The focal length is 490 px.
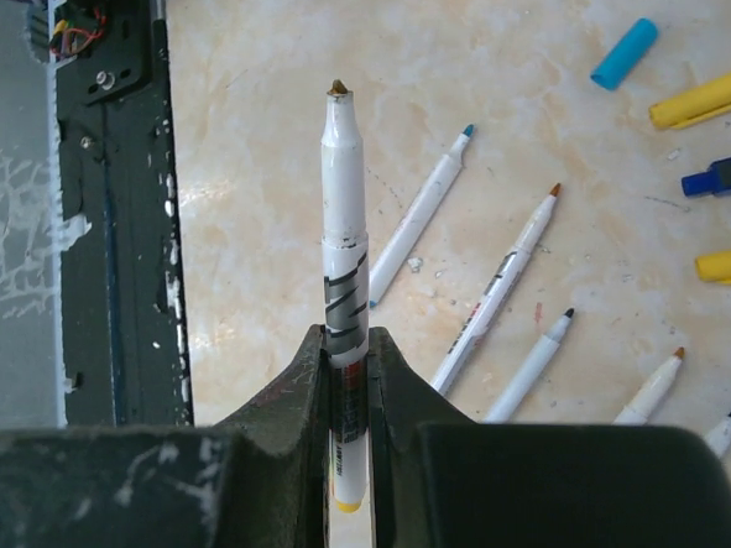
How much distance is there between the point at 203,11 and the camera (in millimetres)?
344

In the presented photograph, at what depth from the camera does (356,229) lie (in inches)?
4.00

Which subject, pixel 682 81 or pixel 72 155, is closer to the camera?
pixel 682 81

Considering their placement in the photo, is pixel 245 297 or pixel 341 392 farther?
pixel 245 297

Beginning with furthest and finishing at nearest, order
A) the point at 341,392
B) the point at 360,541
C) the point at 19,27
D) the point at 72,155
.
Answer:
the point at 19,27
the point at 72,155
the point at 360,541
the point at 341,392

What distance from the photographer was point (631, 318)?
0.705 ft

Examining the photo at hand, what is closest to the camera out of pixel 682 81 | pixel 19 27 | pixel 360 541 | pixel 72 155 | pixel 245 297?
pixel 682 81

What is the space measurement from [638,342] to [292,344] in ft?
0.597

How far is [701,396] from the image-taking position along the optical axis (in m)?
0.201

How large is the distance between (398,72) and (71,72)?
28.9 cm

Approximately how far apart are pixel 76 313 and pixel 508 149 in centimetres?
32.9

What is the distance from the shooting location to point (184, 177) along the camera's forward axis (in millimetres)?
338

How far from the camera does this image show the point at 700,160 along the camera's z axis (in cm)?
20.8

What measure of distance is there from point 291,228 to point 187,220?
0.284ft

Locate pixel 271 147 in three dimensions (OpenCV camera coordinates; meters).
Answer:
(-0.060, -0.080, 0.308)

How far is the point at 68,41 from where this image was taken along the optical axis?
0.390 meters

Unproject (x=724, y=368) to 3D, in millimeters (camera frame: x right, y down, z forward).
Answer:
(150, 39, 199)

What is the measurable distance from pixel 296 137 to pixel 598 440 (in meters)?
0.289

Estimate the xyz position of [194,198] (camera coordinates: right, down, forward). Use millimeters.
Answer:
(-117, -52, 333)

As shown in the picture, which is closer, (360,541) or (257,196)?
(360,541)

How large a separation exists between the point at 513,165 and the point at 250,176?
0.165 meters

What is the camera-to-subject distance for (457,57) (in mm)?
259

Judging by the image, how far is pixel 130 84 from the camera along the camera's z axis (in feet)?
1.166
